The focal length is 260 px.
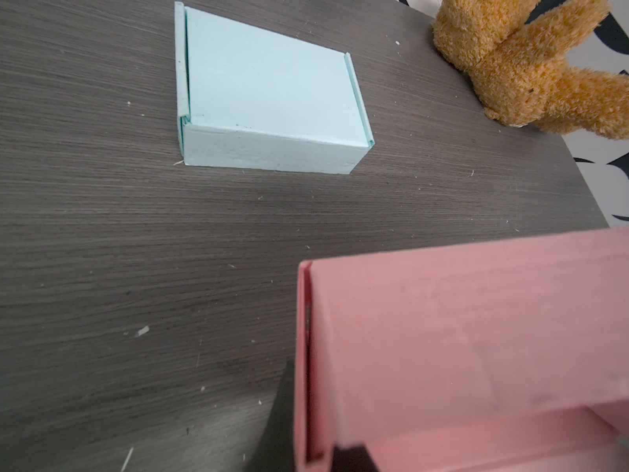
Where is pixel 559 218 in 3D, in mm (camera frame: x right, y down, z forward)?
(369, -25, 407)

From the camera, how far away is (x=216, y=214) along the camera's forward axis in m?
0.19

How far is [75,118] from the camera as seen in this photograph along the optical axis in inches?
6.83

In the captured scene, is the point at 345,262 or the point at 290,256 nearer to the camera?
the point at 345,262

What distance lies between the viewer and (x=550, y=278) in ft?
0.22

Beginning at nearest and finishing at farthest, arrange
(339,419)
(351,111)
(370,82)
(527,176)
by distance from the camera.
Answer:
1. (339,419)
2. (351,111)
3. (370,82)
4. (527,176)

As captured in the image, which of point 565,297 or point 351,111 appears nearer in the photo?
point 565,297

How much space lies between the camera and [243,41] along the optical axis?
20.2 centimetres

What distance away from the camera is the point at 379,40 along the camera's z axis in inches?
14.40

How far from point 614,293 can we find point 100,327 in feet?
0.69

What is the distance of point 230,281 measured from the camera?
183 millimetres

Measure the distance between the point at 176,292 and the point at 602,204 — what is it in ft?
2.44

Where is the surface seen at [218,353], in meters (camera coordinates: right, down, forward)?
(-0.060, 0.069, 0.167)

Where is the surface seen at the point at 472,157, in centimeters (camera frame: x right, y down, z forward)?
(21.6, -10.1, 36.3)

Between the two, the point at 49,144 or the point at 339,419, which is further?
the point at 49,144

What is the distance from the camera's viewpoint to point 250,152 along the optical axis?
0.20m

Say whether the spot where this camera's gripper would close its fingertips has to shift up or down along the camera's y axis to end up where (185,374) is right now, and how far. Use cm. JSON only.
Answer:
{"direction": "down", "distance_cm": 2.9}

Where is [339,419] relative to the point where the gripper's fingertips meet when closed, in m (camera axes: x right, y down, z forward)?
(0.007, -0.017, -0.048)

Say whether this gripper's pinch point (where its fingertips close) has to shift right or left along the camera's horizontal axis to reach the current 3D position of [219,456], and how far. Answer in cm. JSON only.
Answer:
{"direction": "left", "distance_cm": 5.1}

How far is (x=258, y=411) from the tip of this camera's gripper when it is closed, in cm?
9.4

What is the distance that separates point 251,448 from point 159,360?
72 mm

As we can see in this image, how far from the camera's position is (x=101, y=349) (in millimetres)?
144

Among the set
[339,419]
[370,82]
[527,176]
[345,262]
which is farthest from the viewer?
[527,176]

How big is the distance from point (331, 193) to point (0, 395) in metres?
0.23

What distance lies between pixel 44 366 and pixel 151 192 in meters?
0.10

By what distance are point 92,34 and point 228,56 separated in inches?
4.40

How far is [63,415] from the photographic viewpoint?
13.1cm
